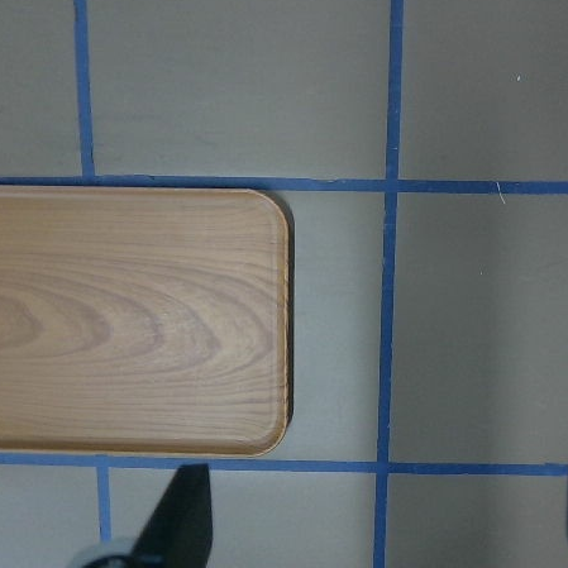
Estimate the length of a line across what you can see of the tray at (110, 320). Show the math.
Actual size ≈ 22.4 cm
Edge pixels: (109, 452), (112, 189)
Apparent size = √((112 - 109)² + (452 - 189)²) = 263 px
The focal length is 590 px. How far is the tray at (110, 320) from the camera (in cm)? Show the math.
Distance from the camera = focal length × actual size / apparent size = 590 × 22.4 / 263 = 50.3 cm
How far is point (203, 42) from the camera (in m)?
0.45
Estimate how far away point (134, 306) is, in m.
0.48
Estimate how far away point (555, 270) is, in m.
0.47
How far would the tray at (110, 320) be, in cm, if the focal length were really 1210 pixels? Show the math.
Distance from the camera = focal length × actual size / apparent size = 1210 × 22.4 / 263 = 103.1 cm
